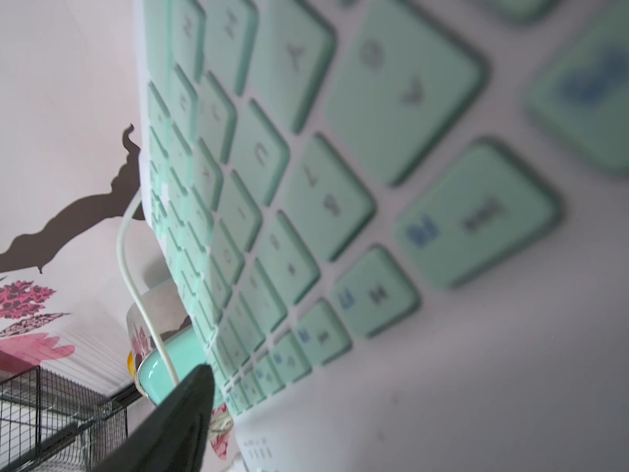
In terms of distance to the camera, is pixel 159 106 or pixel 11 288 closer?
pixel 159 106

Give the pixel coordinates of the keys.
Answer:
(309, 184)

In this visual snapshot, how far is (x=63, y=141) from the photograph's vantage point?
0.337 metres

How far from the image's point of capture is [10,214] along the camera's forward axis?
0.355 meters

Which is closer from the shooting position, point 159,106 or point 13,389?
point 159,106

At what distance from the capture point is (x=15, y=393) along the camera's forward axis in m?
0.499

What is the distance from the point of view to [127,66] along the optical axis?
32.4cm

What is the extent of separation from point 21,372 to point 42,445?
0.374m

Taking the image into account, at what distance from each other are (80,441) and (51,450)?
0.057 meters

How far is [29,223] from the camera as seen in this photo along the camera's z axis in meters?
0.375

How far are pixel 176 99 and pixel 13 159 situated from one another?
42.0 centimetres

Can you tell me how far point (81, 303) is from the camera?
1.690 feet

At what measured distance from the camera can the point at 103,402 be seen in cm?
73.7

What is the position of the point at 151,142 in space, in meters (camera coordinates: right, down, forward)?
(-0.061, -0.033, 0.096)

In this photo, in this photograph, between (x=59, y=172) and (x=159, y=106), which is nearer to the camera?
(x=159, y=106)

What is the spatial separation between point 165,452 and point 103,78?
41.3 centimetres

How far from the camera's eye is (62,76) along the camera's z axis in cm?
29.8

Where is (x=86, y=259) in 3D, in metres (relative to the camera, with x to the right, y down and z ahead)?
(-0.406, 0.038, 0.463)
